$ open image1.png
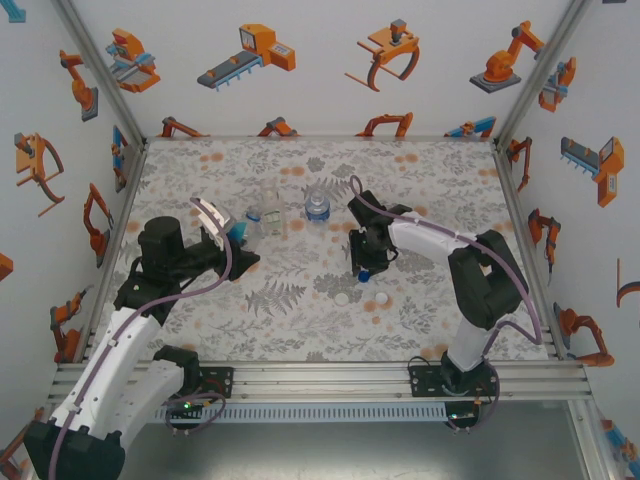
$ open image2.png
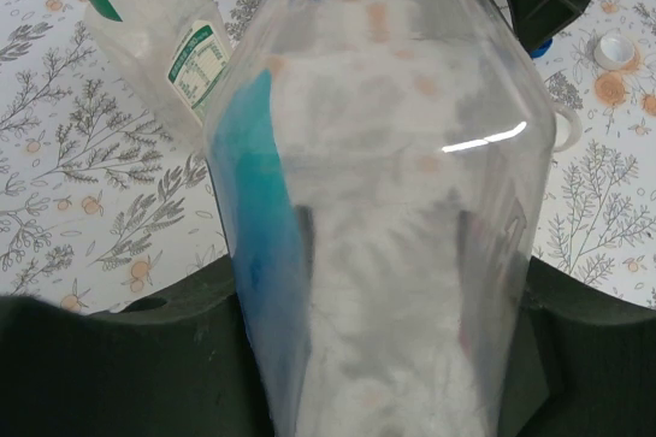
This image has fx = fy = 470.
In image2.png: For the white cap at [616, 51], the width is 3.5 cm.
